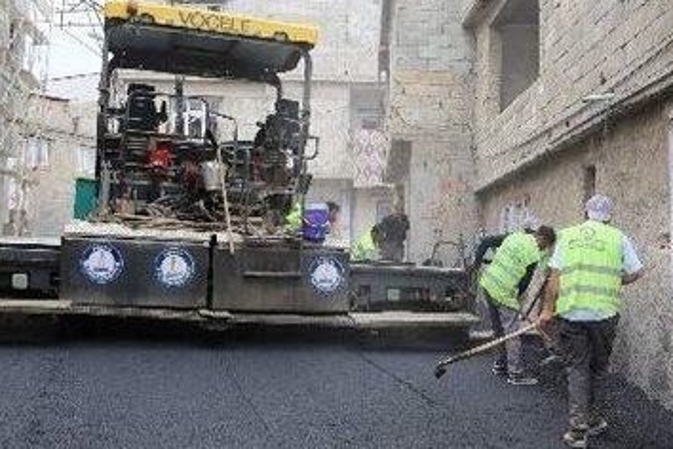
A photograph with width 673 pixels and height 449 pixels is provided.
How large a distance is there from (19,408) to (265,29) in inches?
176

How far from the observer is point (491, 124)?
13.6 meters

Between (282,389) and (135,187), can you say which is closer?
(282,389)

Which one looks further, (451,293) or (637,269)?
(451,293)

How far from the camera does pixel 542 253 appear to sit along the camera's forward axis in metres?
8.12

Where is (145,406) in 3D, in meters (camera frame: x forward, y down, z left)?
(5.93, 1.10, 1.15)

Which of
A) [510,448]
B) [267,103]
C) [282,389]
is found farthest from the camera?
[267,103]

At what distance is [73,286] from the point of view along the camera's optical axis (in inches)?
309

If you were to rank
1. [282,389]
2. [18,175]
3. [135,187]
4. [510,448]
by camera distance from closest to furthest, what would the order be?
[510,448] < [282,389] < [135,187] < [18,175]

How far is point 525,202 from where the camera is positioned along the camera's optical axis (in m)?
11.5

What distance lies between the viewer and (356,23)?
108 ft

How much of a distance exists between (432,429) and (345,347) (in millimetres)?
3085

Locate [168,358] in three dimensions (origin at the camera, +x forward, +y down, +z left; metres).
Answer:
(7.48, 1.03, 1.28)

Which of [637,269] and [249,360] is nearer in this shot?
[637,269]

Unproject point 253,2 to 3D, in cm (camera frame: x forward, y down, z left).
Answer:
(3327, -752, 278)

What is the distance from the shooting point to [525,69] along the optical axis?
48.8ft

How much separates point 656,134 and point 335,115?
2506cm

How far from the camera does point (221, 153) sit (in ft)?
29.2

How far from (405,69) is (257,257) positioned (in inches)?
323

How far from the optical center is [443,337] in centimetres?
899

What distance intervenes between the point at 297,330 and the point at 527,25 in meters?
7.69

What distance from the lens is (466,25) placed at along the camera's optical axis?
1529 centimetres

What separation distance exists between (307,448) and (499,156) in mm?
8224
